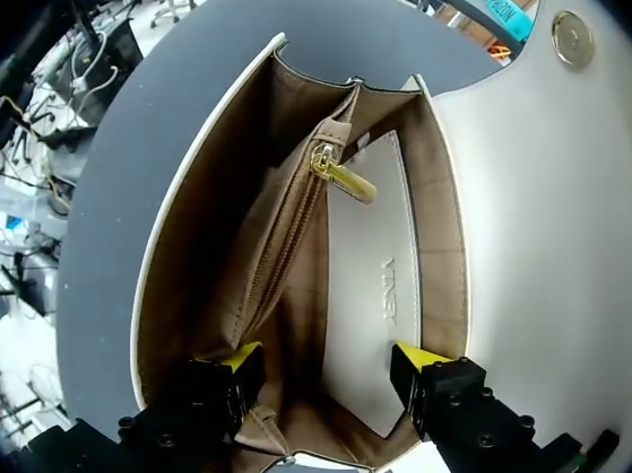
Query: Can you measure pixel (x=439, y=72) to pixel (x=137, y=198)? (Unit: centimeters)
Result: Estimated: 39.4 cm.
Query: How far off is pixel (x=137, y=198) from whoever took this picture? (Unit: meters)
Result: It's about 0.163 m away.
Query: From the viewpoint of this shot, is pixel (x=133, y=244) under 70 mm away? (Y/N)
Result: N
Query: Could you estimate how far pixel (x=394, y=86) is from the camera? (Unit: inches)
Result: 8.9 in or so.
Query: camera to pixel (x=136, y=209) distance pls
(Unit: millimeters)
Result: Roughly 161 mm.
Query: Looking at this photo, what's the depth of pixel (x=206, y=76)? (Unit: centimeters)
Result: The camera is 19.0 cm from pixel (x=206, y=76).
